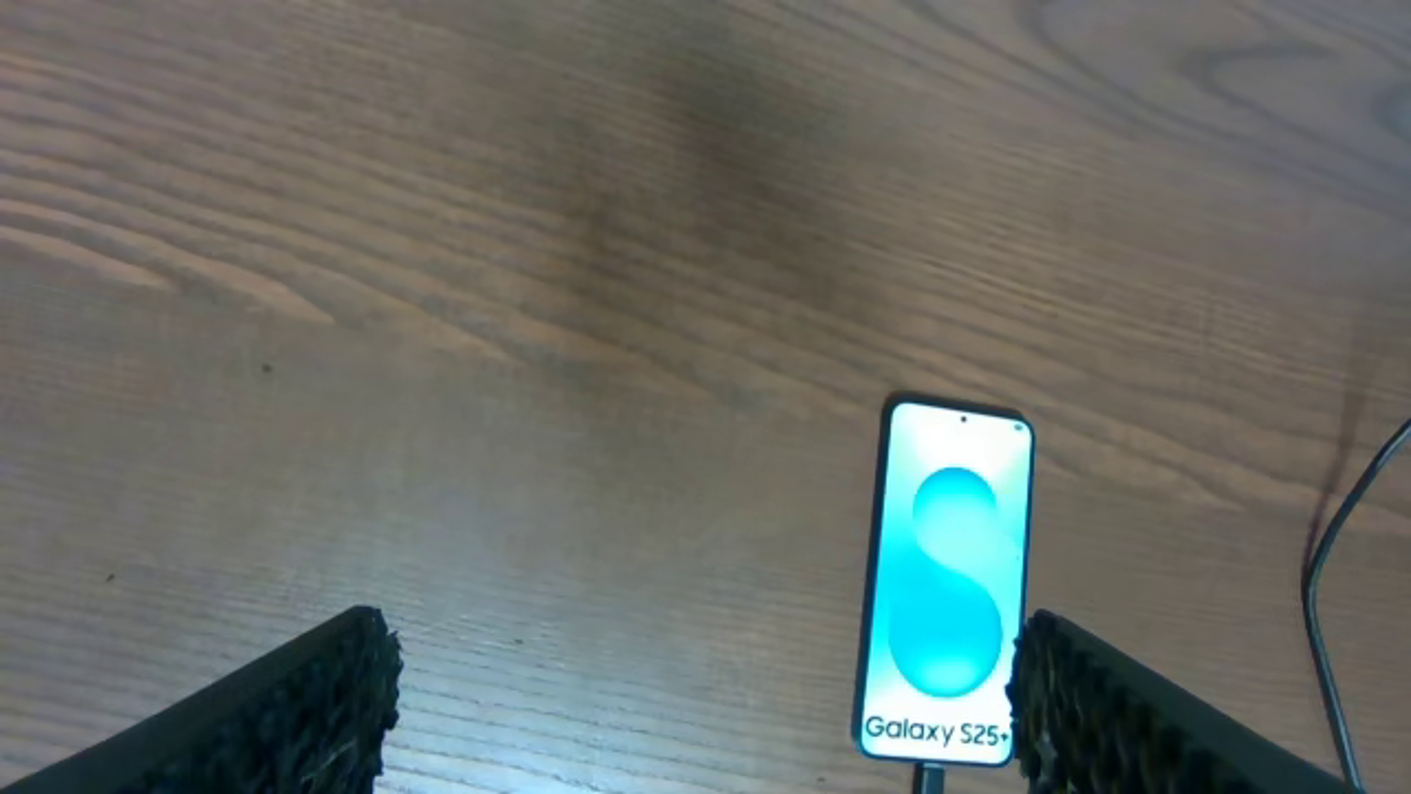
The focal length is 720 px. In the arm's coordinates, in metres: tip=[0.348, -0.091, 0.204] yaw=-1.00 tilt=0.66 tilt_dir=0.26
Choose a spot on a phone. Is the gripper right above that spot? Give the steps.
Phone: at (949, 559)
Where the gripper would land: (590, 559)
Gap right in the picture ≈ 0.159 m
Gap up in the picture ≈ -0.001 m
Picture right, in the arm's axes = (cos(yaw), sin(yaw)) = (cos(-1.00), sin(-1.00)) = (0.540, -0.841)
Picture up, in the arm's axes = (-sin(yaw), cos(yaw)) = (0.841, 0.540)
Move = gap right * picture right + gap up * picture up = 0.159 * (0.540, -0.841) + (-0.001) * (0.841, 0.540) = (0.085, -0.134) m
Goal = tip + move = (0.348, -0.091) + (0.085, -0.134) = (0.433, -0.225) m
Length of the move = sqrt(0.085^2 + (-0.134)^2) = 0.159 m
Lined up (within 0.02 m)? 0.159 >= 0.02, so no
